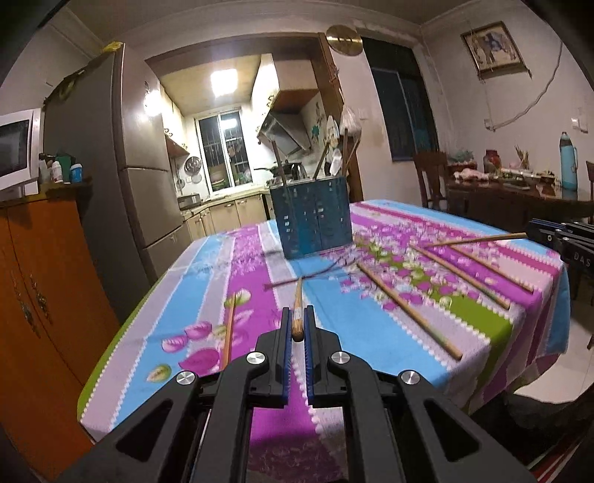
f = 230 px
What's the depth of the striped floral tablecloth at [371, 334] in this frame? Measure in m. Just the number.
0.21
Range to the fridge at [111, 186]? Measure in m. Just the number.
0.69
Camera distance of point [443, 84]? Measure in m. Just the number.
1.58
The blue slotted utensil holder at [312, 219] is how far from the camera? Measure in m. Just the number.
0.42
I need to know: is point [442, 193] over 3 metres from the camera? Return a boolean.
False
how far apart the striped floral tablecloth at [371, 334] and the blue slotted utensil holder at [312, 219]
Measure in m. Just the number.
0.26
Say which is more distant from the camera: point [260, 139] or point [369, 96].
point [260, 139]
Tell me the distance from the viewpoint to point [323, 113]. Measure in m. Just the number.
1.78
